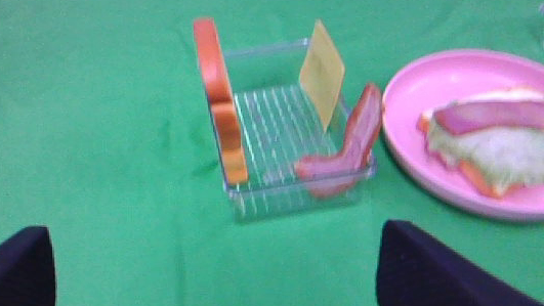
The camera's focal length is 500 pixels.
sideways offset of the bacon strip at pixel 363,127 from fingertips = 13.8 cm right.
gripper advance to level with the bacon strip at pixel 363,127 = 32.1 cm.
